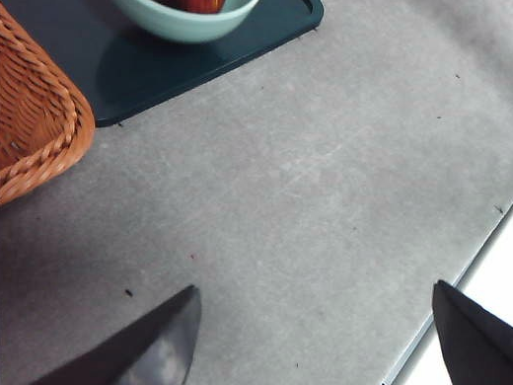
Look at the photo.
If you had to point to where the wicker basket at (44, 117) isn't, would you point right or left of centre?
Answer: right
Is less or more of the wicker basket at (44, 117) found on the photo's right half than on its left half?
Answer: less
